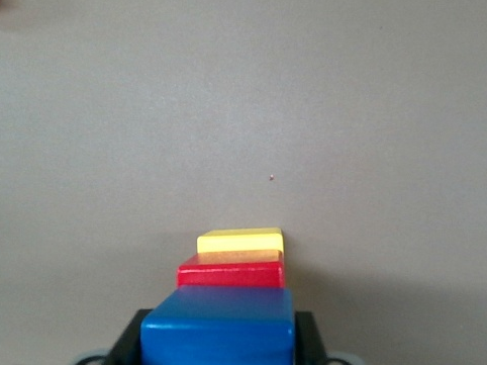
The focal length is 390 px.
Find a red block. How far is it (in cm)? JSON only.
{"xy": [236, 268], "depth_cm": 17.5}
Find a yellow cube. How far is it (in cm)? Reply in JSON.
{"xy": [236, 239], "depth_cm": 22.4}
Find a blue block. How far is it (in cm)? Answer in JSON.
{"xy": [216, 342], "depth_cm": 12.7}
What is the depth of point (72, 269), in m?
0.28
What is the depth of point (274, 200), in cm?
27.3
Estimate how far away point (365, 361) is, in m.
0.27
